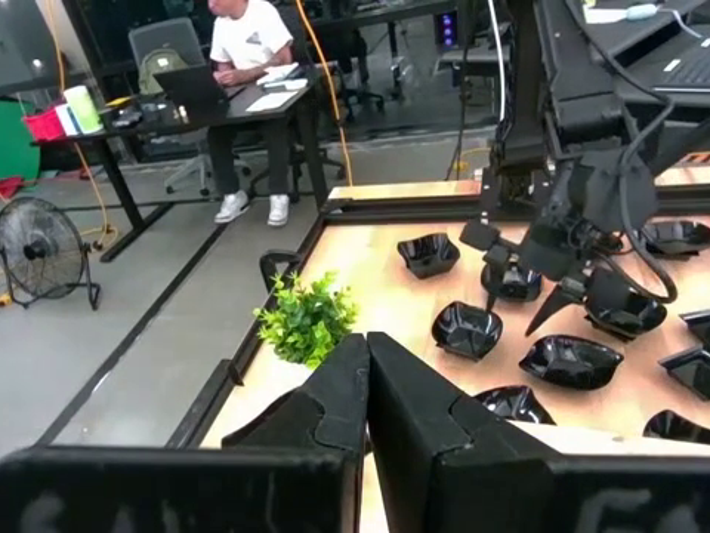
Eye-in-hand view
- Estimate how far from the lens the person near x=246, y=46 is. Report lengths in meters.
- Depth: 2.388 m.
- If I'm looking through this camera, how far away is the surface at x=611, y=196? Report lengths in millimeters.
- 473 mm, roughly.
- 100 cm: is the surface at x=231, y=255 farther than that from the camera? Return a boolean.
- true
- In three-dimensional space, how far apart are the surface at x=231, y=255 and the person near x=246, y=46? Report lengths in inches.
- Roughly 41.6 in.
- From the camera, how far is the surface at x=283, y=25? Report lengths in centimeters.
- 243.5 cm from the camera.
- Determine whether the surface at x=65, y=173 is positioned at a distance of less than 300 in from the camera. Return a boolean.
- true
